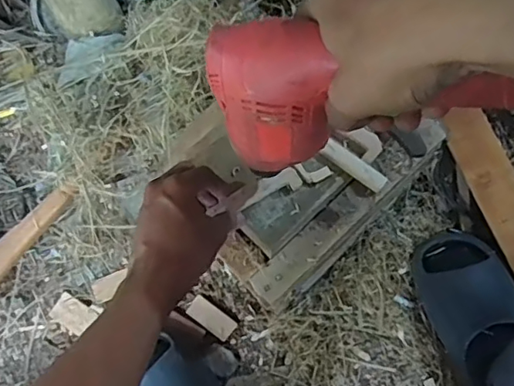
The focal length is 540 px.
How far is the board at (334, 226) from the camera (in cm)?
53.8
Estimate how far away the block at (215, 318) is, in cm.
68.1
